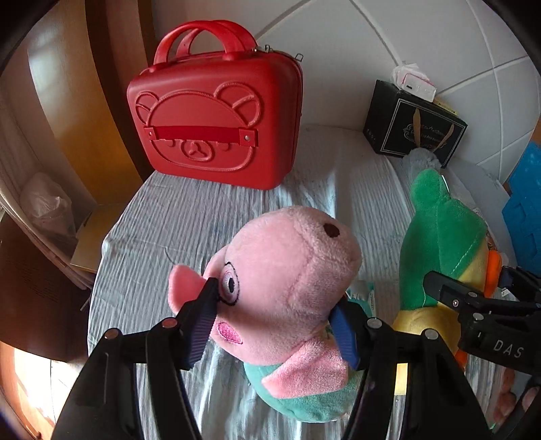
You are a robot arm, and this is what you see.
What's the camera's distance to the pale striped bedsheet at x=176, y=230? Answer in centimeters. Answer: I'd say 32.9 centimeters.
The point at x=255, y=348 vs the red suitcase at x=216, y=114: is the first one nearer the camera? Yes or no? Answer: Yes.
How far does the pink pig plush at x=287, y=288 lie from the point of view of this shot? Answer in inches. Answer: Looks like 3.3 inches.
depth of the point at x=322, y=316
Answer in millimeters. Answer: It's roughly 89 millimeters from the lens.
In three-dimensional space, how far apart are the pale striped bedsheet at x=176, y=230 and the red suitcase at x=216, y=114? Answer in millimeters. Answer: About 199 millimeters, straight-line.
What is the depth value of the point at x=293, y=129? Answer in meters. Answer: Roughly 0.290 meters from the viewpoint.
